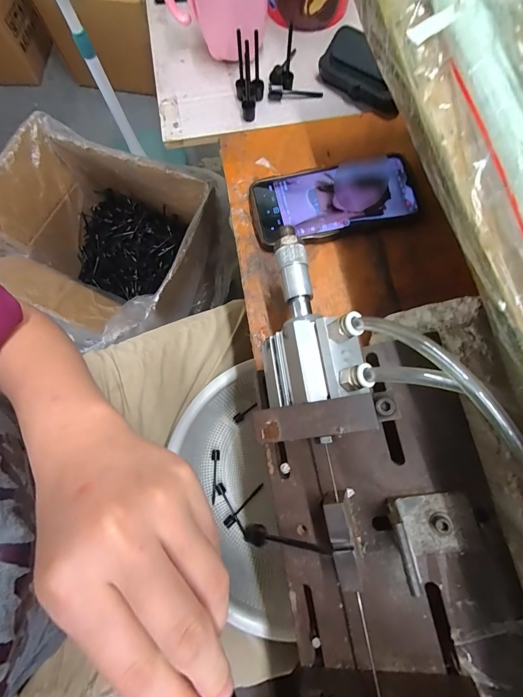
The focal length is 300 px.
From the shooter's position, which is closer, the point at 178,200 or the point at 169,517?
the point at 169,517

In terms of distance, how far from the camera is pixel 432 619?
19.9 cm

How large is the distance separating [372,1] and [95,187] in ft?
3.02

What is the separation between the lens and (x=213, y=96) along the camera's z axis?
355 mm

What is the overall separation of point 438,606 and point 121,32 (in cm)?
162.7

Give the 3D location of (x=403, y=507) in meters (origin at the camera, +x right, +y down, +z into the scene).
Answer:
(0.096, 0.107, 0.208)

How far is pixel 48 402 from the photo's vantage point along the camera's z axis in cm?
18.5

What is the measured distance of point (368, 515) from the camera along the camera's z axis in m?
0.22

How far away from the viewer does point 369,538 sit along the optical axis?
216mm

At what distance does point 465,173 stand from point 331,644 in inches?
12.11

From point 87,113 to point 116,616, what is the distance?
183.5 cm

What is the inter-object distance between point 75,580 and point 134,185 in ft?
2.93

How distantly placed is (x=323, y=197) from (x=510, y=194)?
0.615ft

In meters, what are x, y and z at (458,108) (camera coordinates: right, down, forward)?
(0.108, -0.132, 0.163)

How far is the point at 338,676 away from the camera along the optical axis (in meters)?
0.20

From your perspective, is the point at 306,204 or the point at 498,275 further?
the point at 306,204

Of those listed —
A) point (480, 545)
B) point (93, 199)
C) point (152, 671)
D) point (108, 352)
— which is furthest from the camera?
point (93, 199)

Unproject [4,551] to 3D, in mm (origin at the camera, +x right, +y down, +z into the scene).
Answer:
(-168, 132, 202)

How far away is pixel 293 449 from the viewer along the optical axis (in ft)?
0.79

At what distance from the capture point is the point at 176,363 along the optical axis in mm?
440

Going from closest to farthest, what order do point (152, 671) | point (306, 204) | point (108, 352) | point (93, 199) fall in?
1. point (152, 671)
2. point (306, 204)
3. point (108, 352)
4. point (93, 199)

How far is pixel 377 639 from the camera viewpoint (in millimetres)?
205

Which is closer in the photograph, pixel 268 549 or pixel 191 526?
pixel 191 526
